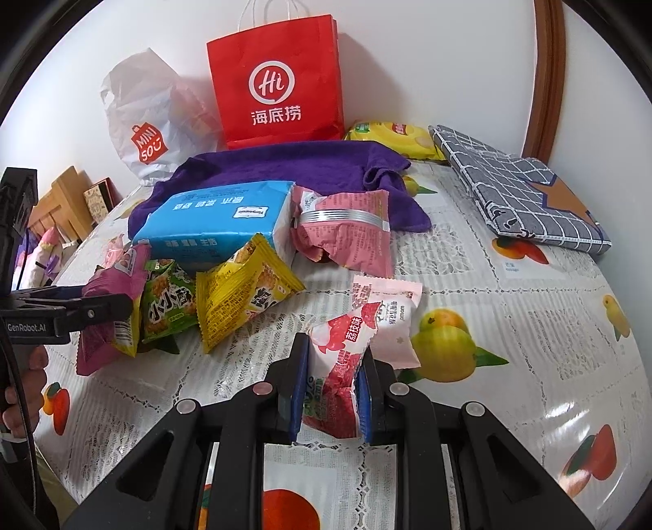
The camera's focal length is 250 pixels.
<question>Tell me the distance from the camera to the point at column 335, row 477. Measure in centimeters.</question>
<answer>around 10.4 centimetres</answer>
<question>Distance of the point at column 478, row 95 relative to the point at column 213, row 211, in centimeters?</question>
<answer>around 56.2 centimetres</answer>
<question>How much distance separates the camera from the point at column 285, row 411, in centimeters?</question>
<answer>around 6.6 centimetres</answer>
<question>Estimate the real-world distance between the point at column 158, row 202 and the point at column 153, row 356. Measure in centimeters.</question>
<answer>around 24.9 centimetres</answer>
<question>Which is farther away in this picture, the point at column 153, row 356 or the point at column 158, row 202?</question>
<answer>the point at column 158, row 202</answer>
